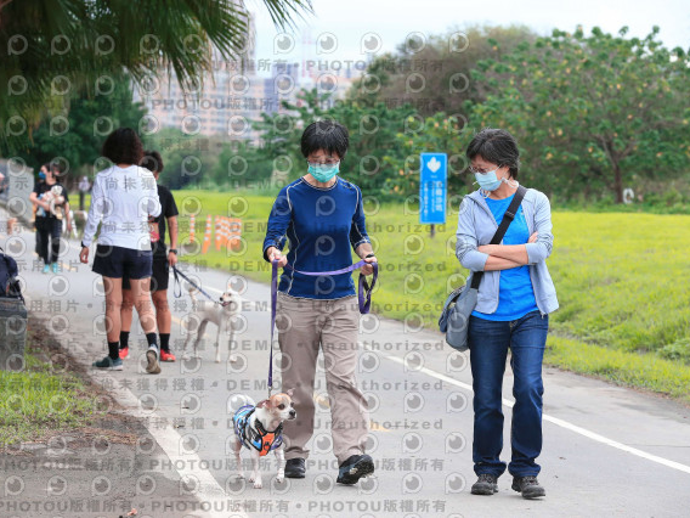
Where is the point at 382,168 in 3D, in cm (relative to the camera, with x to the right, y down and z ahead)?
(138, -337, 3989)

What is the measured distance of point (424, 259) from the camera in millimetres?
21562

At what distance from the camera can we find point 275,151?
132 feet

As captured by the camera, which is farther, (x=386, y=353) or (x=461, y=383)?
(x=386, y=353)

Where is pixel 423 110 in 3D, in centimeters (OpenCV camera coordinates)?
(380, -722, 5191)

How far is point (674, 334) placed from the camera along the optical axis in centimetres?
1265

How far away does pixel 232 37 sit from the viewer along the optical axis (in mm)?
11536

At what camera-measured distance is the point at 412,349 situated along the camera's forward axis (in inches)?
487

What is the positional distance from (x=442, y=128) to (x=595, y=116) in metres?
5.90

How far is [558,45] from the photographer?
37100 mm

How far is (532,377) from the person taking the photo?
595 centimetres

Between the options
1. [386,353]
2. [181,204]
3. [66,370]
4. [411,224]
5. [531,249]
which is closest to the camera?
[531,249]

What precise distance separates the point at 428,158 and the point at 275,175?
82.9ft

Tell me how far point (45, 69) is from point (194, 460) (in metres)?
7.61

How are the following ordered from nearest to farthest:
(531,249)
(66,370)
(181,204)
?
(531,249), (66,370), (181,204)

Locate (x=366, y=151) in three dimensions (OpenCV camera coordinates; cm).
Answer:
(82, -413, 4113)

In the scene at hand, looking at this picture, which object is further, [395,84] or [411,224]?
[395,84]

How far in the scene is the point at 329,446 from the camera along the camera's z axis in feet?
23.8

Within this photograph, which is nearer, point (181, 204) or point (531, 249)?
point (531, 249)

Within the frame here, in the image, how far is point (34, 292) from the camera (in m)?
17.4

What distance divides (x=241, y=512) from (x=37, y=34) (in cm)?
835

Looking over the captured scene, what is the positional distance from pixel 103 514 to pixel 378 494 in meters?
1.54

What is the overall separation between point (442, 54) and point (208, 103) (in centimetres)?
4497
